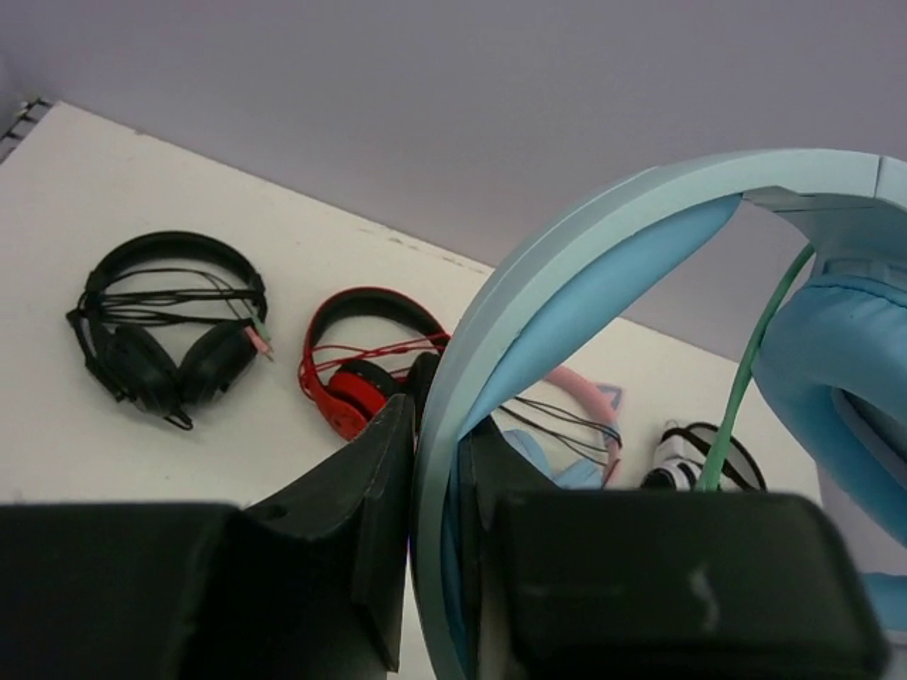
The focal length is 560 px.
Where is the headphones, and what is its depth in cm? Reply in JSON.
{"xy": [124, 357], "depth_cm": 47.1}
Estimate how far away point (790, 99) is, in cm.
48.9
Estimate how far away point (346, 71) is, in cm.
54.1
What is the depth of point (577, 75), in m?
0.51
